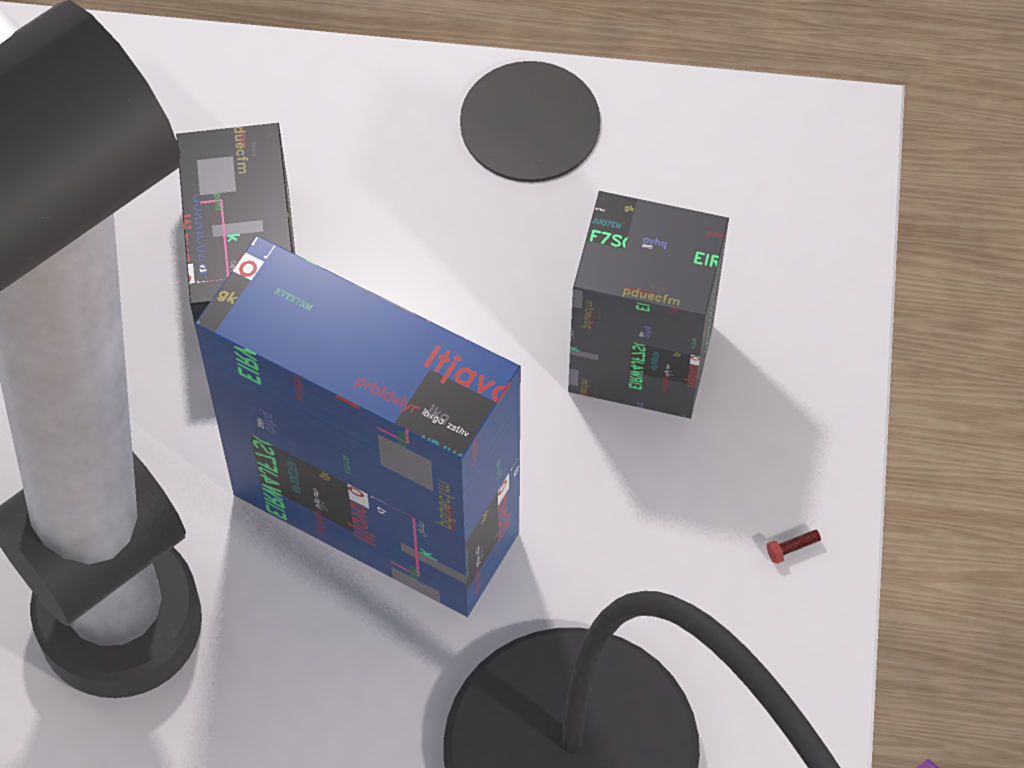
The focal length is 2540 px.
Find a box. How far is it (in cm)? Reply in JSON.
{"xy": [645, 303], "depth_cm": 143.9}
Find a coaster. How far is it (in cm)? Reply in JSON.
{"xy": [530, 121], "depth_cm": 164.5}
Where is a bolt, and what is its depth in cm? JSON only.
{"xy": [791, 545], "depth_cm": 150.2}
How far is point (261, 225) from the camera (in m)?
1.525
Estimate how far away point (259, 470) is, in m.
1.468
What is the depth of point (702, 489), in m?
1.529
